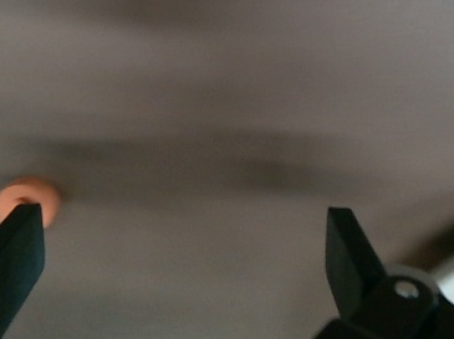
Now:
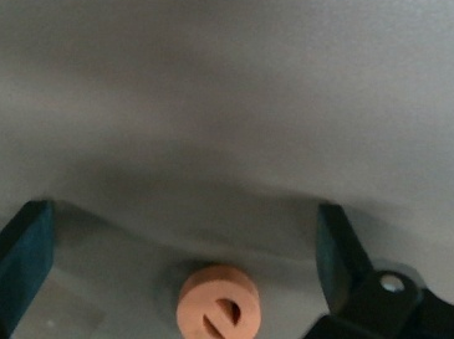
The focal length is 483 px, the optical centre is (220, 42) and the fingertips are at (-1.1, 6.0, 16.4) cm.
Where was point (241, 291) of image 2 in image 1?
[41, 194]
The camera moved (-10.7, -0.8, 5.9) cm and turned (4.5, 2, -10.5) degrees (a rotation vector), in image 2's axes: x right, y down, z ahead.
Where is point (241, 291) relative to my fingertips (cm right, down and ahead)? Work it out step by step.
Same point in image 1: (41, 194)
Lens distortion: small
With the camera's turn undone = (41, 194) rotated by (-4.5, -2, 10.5) degrees = (-13, 201)
Disparity in x = -13 − 241 = -254 px
Pixels from centre = -13 − 220 = -233 px
Depth = (focal length × move right − pixels from centre × move ahead) ÷ disparity = (483 × (-10.7) − (-233) × 5.9) ÷ (-254) = (-5168.1 − (-1374.7)) ÷ (-254) = -3793.4 ÷ (-254) = 14.9 cm
Right of the camera = (x − centre x) × depth ÷ focal length = (241 − 220) × 14.9 ÷ 483 = 0.6 cm
Down from the camera = (y − centre y) × depth ÷ focal length = (291 − 42) × 14.9 ÷ 483 = 7.7 cm
From the fingertips = (right, down, depth) − fingertips = (0.6, 7.7, 14.9) − (-1.1, 6.0, 16.4) = (1.7, 1.7, -1.5) cm
Would closing now pinch that exact spot? maybe
